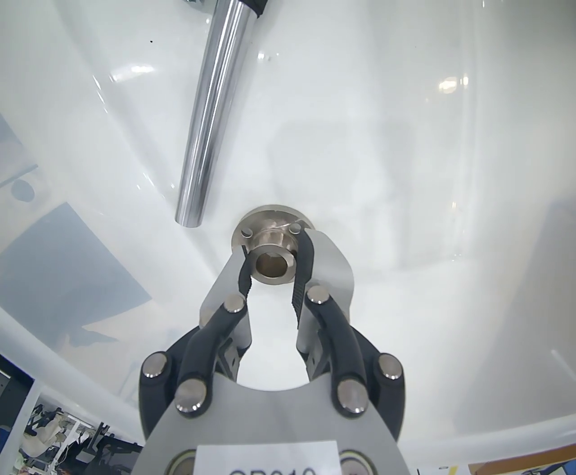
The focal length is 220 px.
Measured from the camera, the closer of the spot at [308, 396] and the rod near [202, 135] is the spot at [308, 396].
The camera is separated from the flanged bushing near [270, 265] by fourteen centimetres.
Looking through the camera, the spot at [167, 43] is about ten centimetres away.
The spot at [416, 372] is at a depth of twenty-three centimetres.
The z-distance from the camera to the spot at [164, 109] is twelve centimetres.
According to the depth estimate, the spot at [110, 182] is fourteen centimetres from the camera.
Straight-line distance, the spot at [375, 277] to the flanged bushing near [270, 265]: nine centimetres.
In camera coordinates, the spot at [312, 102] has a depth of twelve centimetres.
